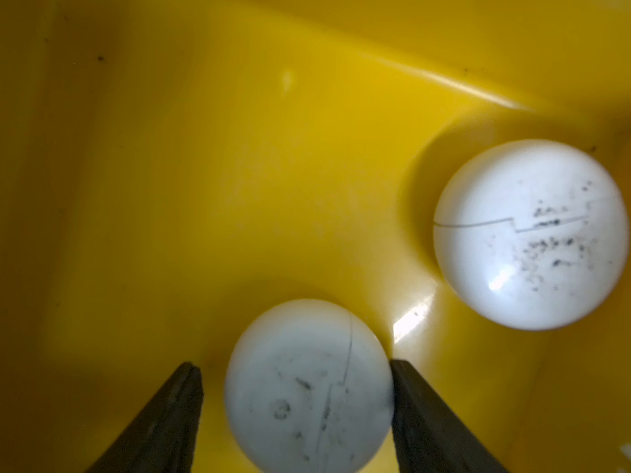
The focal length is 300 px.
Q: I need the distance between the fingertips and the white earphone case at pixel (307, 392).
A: Something like 0.018 metres.
